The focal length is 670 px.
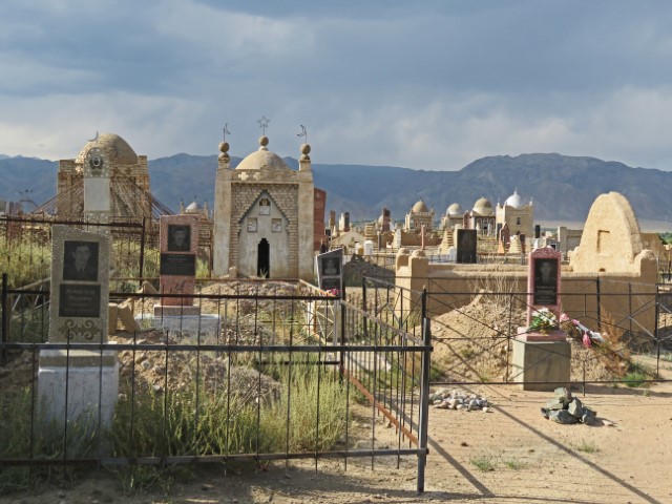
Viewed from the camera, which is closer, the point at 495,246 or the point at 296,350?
the point at 296,350

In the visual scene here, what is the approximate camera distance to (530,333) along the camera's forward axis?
11.7 metres

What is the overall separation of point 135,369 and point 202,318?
15.9 ft

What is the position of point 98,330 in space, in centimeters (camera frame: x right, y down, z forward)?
(-257, 85, 720)

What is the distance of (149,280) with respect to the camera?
17.0 m

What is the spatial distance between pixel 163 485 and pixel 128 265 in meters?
16.2

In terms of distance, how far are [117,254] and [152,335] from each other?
11.9 metres

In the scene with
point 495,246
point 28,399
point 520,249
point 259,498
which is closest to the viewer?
point 259,498

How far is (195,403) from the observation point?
6.58 m

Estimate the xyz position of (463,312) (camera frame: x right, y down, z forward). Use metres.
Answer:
(2.64, 1.25, 13.77)

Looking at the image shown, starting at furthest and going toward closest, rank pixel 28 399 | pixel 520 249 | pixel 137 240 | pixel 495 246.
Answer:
pixel 495 246 → pixel 520 249 → pixel 137 240 → pixel 28 399

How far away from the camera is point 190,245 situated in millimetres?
15133

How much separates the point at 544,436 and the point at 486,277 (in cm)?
831

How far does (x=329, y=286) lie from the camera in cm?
1569

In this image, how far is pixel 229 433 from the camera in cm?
629

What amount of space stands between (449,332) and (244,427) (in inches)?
298

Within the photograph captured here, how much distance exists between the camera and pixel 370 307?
695 inches

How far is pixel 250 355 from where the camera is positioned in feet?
31.6

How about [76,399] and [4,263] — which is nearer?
[76,399]

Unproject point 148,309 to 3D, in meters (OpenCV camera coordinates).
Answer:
(-4.57, 1.40, 16.25)

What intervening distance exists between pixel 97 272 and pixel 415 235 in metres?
38.8

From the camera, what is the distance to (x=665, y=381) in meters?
11.7

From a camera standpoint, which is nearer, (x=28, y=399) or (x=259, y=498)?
(x=259, y=498)
